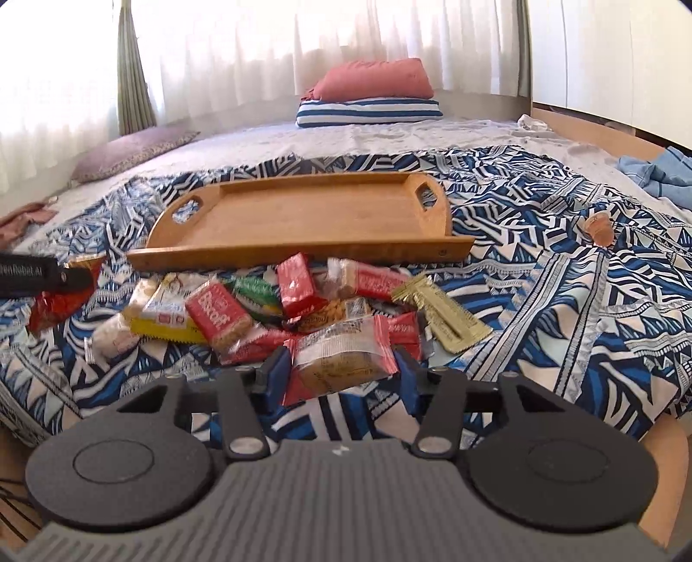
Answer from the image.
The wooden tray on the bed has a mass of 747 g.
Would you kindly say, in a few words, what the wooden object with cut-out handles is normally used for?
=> Carrying and serving food or drinks
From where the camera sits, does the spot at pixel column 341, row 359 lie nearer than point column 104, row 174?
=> yes
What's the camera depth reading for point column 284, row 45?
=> 1.398 m
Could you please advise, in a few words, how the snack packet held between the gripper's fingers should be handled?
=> Grip gently to avoid crushing it
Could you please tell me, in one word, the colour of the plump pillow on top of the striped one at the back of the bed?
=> Red
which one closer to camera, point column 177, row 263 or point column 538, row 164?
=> point column 177, row 263
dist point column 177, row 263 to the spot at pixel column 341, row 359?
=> 0.265 m
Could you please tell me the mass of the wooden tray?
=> 747 g
